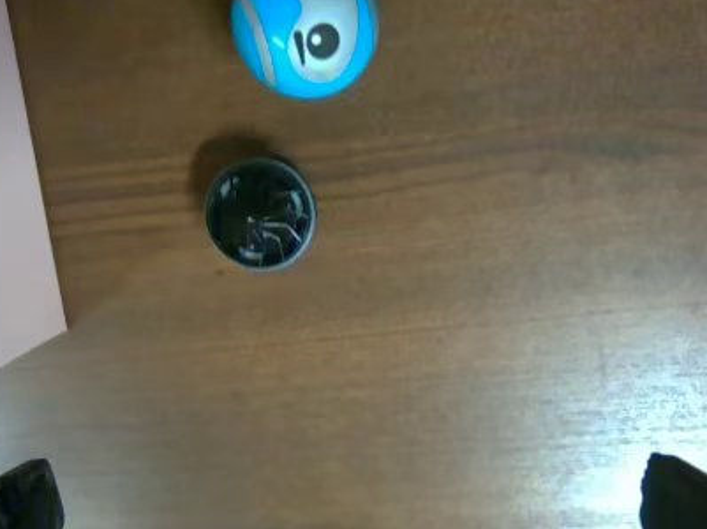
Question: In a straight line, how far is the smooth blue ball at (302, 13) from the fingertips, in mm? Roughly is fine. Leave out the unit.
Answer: 176

